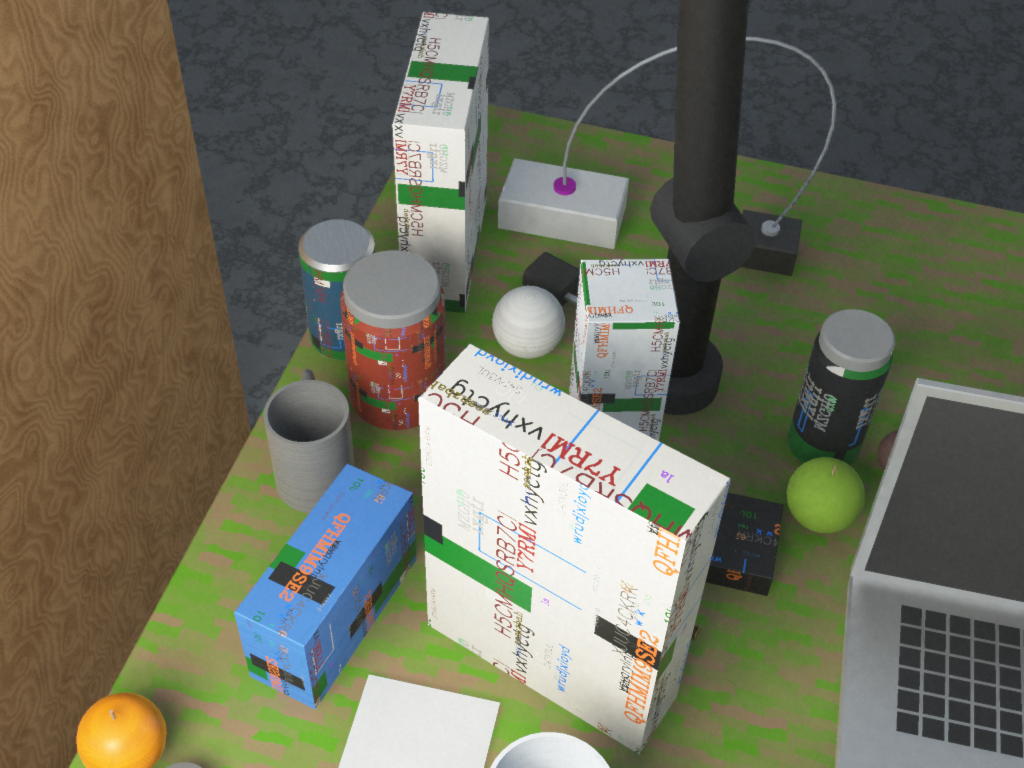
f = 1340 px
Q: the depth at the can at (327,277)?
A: Approximately 115.3 centimeters.
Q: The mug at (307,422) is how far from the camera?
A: Approximately 113.7 centimeters.
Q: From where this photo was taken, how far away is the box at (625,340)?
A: Approximately 98.3 centimeters.
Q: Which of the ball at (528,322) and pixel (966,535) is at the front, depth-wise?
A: Pixel (966,535).
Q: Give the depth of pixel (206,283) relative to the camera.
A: Approximately 182.4 centimeters.
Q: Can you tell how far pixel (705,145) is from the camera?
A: Approximately 98.6 centimeters.
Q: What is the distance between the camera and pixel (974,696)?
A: Approximately 101.6 centimeters.
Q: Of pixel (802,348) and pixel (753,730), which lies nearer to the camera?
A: Pixel (753,730).
